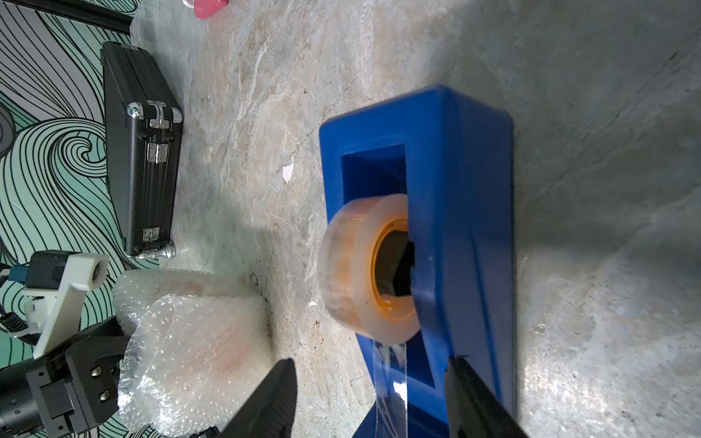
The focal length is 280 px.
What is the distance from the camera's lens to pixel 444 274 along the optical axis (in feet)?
0.27

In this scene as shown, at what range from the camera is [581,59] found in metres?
0.11

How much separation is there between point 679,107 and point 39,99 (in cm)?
88.3

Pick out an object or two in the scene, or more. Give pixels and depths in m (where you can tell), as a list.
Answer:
- tape roll (346, 264): 0.087 m
- bubble wrap (185, 311): 0.217 m
- mug (224, 358): 0.248 m
- black case (142, 145): 0.413 m
- blue tape dispenser (461, 188)

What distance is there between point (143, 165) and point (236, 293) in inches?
10.65

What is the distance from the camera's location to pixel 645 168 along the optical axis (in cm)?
9.7

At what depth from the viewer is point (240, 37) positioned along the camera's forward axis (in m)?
0.28

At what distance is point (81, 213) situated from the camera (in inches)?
24.55

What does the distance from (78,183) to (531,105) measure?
828 millimetres

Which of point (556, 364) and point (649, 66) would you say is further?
point (556, 364)

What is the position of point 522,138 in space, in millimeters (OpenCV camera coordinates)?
(79, -35, 123)

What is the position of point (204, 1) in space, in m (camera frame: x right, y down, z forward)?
(-0.159, -0.221, 0.307)

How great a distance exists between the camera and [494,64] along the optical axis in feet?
0.42

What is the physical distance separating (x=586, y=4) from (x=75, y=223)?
85.9cm

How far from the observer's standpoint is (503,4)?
0.12 meters

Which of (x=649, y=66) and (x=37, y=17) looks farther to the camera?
(x=37, y=17)

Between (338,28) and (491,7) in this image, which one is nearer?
(491,7)

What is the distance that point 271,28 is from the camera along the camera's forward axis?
24.6 cm
